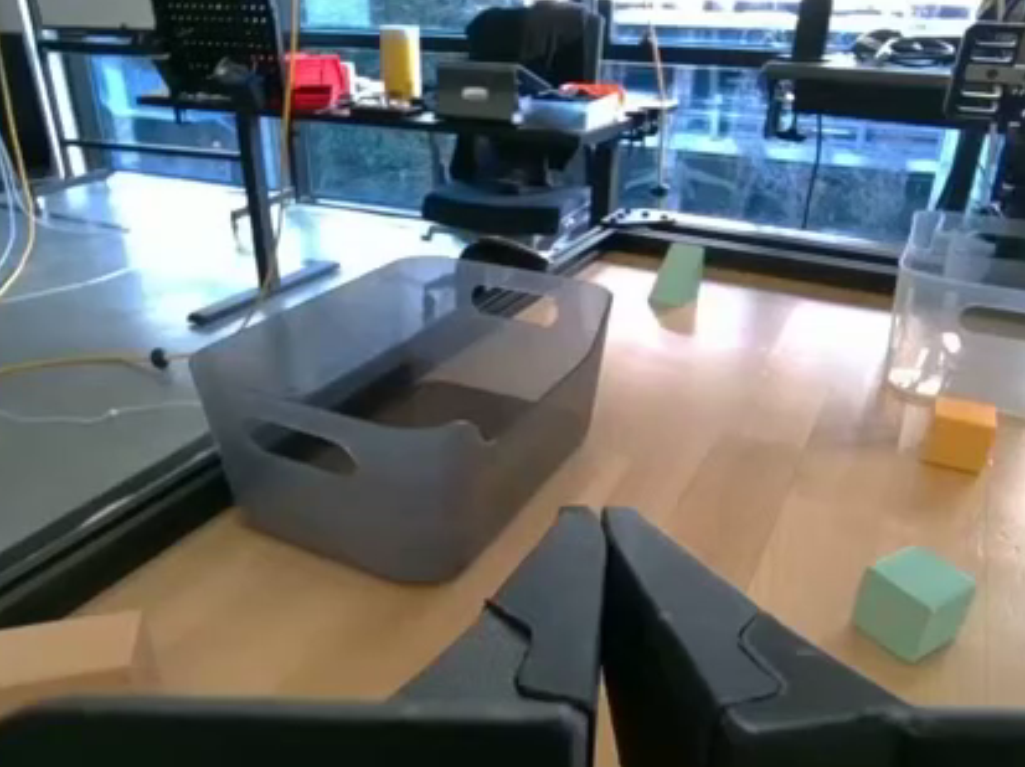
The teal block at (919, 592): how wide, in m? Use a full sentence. A grasp on the teal block at (919, 592) requires a jaw opening of about 0.040 m.
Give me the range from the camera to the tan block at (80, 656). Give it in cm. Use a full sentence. The tan block at (80, 656) appears at a camera distance of 26.9 cm.
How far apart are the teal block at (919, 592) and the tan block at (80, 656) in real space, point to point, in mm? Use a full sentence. The real-world distance between the teal block at (919, 592) and the tan block at (80, 656) is approximately 304 mm.
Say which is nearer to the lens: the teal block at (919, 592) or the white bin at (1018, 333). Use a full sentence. Of the teal block at (919, 592) and the white bin at (1018, 333), the lower depth value goes to the teal block.
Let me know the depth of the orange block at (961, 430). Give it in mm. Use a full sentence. In this image, the depth of the orange block at (961, 430) is roughly 437 mm.
